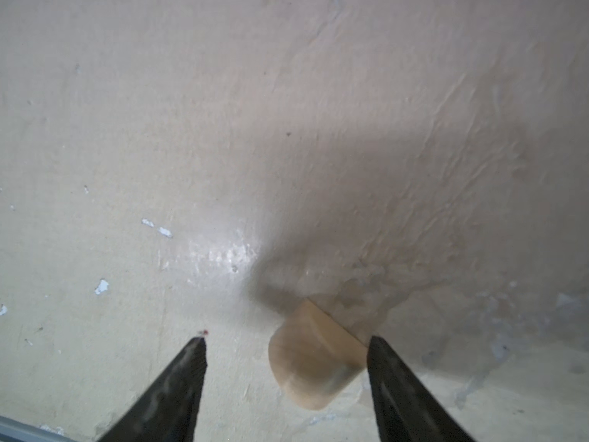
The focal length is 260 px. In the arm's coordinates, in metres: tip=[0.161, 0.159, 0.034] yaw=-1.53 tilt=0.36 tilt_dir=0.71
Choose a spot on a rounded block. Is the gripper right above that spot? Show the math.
Rounded block: pixel (312, 361)
Where the gripper would land: (291, 334)
Offset right in the image ~ 0.009 m
Offset up in the image ~ -0.006 m
Image right, in the arm's axes = (cos(yaw), sin(yaw)) = (cos(-1.53), sin(-1.53)) = (0.041, -0.999)
Image up, in the arm's axes = (-sin(yaw), cos(yaw)) = (0.999, 0.041)
Move = offset right * image right + offset up * image up = 0.009 * (0.041, -0.999) + (-0.006) * (0.999, 0.041) = (-0.006, -0.009) m
Goal = tip + move = (0.161, 0.159) + (-0.006, -0.009) = (0.155, 0.150) m
Length of the move = sqrt((-0.006)**2 + (-0.009)**2) = 0.011 m
Lined up (within 0.02 m)? 0.011 < 0.02, so yes
